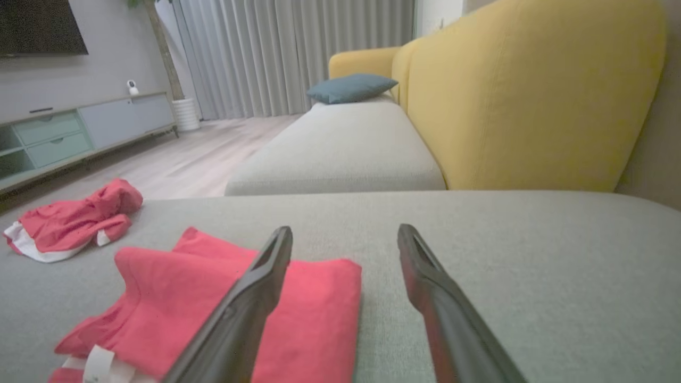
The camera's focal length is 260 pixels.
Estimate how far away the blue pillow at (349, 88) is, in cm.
168.4
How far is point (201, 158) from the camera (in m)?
2.084
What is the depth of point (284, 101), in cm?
365.5
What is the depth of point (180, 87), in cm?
309.8
